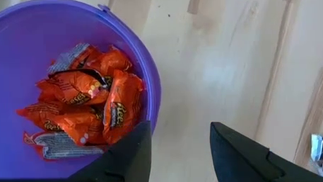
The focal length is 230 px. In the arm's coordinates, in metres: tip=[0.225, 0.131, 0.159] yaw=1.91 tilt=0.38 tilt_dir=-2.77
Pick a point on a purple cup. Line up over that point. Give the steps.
Purple cup: pixel (0, 82)
Spot straight below the gripper: (172, 111)
Error right in the picture ≈ -0.148 m
Error up in the picture ≈ 0.031 m
Picture right, in the arm's axes = (cos(yaw), sin(yaw)) = (cos(1.91), sin(1.91)) = (-0.333, 0.943)
Picture up, in the arm's axes = (-sin(yaw), cos(yaw)) = (-0.943, -0.333)
Move = error right × picture right + error up × picture up = -0.148 × (-0.333, 0.943) + 0.031 × (-0.943, -0.333) = (0.020, -0.150) m
Target = tip + move = (0.225, 0.131) + (0.020, -0.150) = (0.245, -0.019) m
Distance to move = √(0.020² + (-0.150)²) = 0.151 m
Lined up before the move (within 0.02 m)? 0.151 ≥ 0.02, so no
